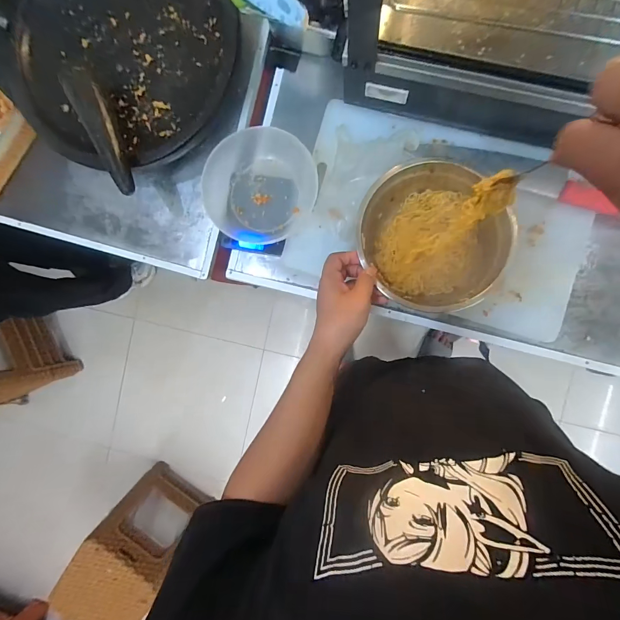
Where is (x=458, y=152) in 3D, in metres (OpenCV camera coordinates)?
(0.237, -0.252, 0.544)

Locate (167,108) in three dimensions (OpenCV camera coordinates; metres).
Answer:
(-0.227, -0.320, 0.544)

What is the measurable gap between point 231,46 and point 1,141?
17.06 inches

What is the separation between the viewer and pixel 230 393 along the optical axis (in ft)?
5.29

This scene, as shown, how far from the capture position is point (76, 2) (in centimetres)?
54.3

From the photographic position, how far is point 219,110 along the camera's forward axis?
0.54m

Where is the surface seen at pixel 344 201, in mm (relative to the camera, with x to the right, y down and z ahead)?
(53, -169, 531)

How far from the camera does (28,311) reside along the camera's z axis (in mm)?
1255

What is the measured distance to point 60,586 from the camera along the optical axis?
1.08 m

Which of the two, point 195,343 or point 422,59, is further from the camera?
point 195,343

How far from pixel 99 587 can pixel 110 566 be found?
0.06m

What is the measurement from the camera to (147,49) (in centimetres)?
54.4

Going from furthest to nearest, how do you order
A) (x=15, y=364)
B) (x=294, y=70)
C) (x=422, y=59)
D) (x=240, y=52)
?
(x=15, y=364), (x=294, y=70), (x=240, y=52), (x=422, y=59)

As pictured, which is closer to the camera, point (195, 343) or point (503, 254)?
point (503, 254)

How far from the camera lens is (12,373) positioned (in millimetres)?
1365

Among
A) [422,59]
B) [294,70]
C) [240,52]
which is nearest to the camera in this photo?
[422,59]

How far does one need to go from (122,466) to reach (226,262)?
1552mm

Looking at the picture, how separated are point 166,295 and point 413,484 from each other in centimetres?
143.9

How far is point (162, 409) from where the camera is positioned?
1635mm

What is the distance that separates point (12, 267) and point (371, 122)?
110.5 cm

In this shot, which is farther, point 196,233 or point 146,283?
point 146,283

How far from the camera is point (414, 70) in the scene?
0.44 m

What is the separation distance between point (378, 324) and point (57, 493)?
178.4 centimetres
